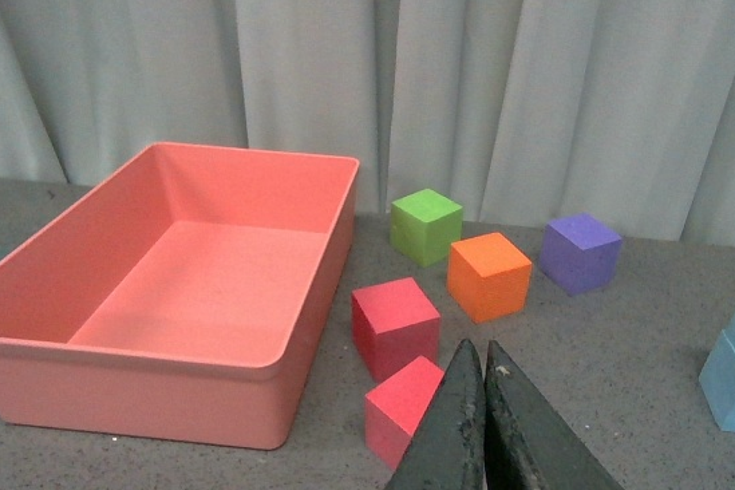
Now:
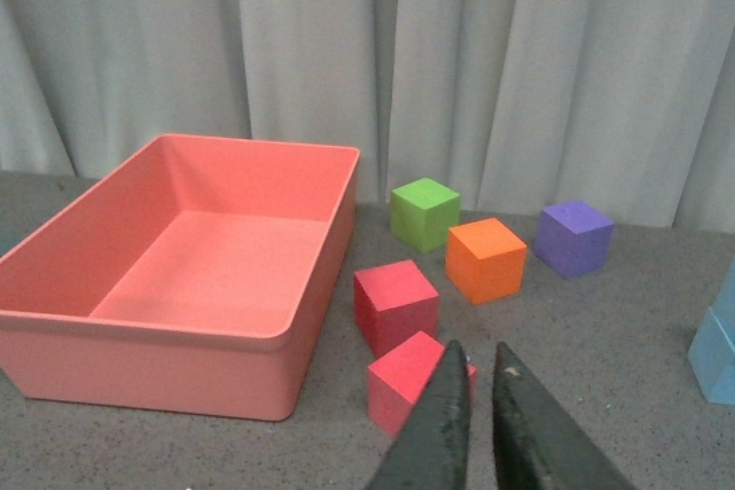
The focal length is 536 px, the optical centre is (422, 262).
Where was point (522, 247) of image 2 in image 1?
[527, 263]
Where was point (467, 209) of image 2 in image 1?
[470, 220]
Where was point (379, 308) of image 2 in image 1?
[378, 330]
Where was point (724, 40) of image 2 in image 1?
out of view
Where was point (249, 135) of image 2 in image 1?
[246, 144]
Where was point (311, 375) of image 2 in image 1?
[306, 399]
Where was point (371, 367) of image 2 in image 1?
[369, 395]
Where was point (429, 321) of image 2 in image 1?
[429, 344]
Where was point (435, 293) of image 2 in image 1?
[436, 314]
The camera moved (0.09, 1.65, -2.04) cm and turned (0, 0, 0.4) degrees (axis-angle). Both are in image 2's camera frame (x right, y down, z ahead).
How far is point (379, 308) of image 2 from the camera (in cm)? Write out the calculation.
Match in image 1: (378, 330)
Lens distortion: small
Without the rotation = (378, 330) rotated by (0, 0, -0.4) degrees = (378, 330)
Shift in y = 330 - 308 = 22 px
Pixels from centre = 330 - 262 = 68 px
Depth = (focal length * move down - pixels from centre * move ahead) / shift = (536 * 1.65 - 68 * (-2.04)) / 22 = (884.4 - (-138.72)) / 22 = 1023.12 / 22 = 46.5 cm
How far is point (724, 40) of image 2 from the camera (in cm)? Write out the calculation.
Match in image 1: out of view, so can't triangulate
Estimated depth: about 58.3 cm
